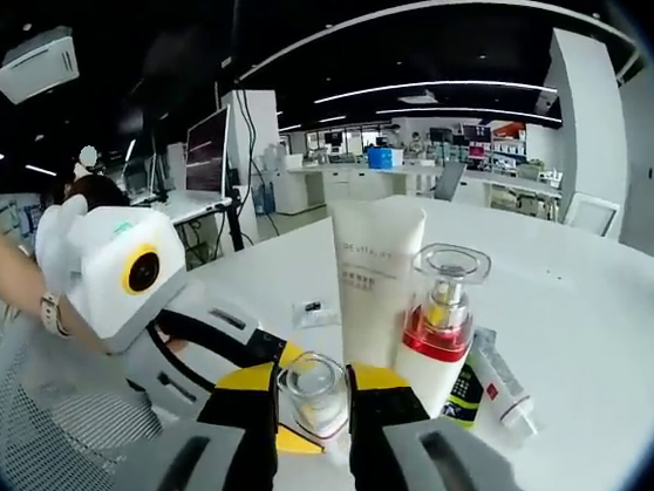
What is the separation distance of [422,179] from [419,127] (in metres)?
2.877

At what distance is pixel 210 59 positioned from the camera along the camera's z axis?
1.215ft

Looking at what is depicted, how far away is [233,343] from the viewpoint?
5.35 inches

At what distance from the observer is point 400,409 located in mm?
64

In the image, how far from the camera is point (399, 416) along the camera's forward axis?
0.061 metres

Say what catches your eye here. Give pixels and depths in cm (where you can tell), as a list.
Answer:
- pump bottle (440,327): 11.1 cm
- white tube (375,281): 13.8 cm
- clear cap (314,396)
- small tube (502,387): 15.5 cm
- white desk (600,327)

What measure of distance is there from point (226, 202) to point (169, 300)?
0.475 meters

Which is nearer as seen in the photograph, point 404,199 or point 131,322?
point 131,322

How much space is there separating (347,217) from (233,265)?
0.449 metres

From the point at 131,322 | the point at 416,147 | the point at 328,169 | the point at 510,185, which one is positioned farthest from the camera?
the point at 416,147

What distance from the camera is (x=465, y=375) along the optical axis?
0.670 ft

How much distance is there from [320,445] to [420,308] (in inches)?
3.88

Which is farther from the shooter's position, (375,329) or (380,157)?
(380,157)

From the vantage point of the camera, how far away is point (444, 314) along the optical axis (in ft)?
0.359

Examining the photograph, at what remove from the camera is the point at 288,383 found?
122 mm

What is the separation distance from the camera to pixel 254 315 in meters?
0.350

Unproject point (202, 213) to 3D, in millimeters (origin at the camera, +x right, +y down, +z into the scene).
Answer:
(-292, -77, 526)

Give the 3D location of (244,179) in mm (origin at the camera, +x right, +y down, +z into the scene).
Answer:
(-1412, -1144, 3997)
